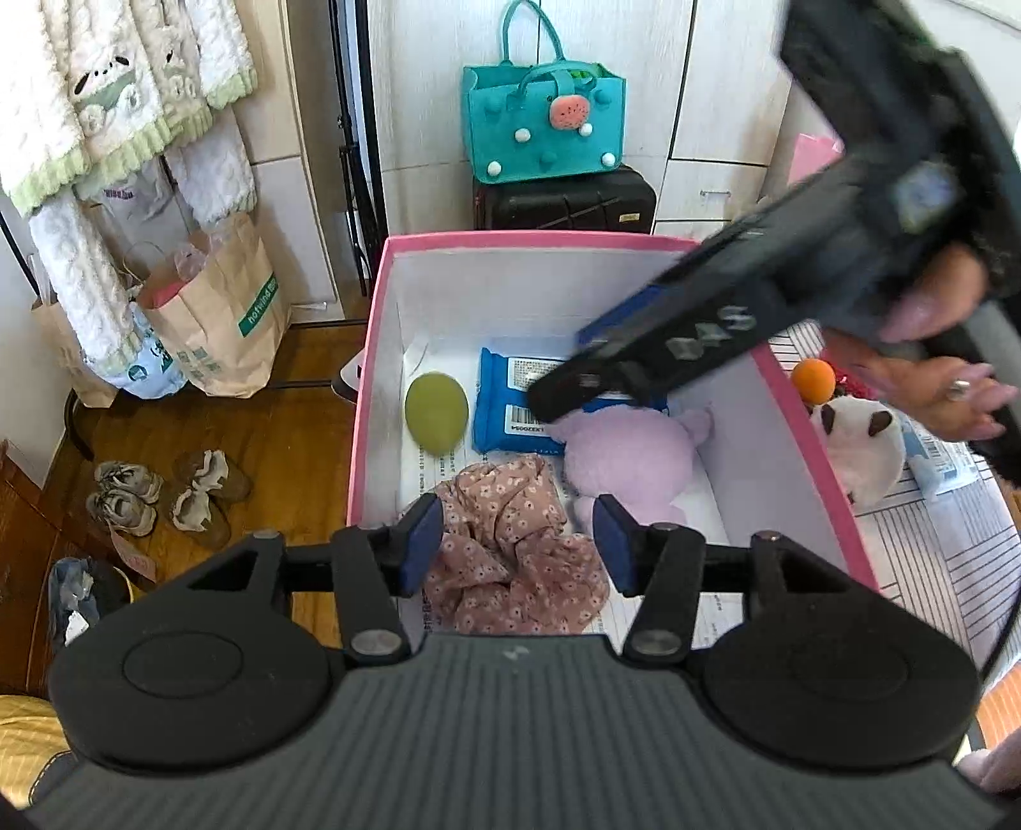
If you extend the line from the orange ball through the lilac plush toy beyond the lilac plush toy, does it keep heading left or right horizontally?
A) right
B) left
B)
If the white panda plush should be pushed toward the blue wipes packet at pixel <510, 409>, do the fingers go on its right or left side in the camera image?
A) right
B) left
A)
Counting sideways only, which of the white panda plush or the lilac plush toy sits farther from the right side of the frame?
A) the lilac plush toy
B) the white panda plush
A)
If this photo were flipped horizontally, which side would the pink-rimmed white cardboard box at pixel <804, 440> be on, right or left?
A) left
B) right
A)
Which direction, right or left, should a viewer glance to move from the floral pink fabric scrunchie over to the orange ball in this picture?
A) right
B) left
A)
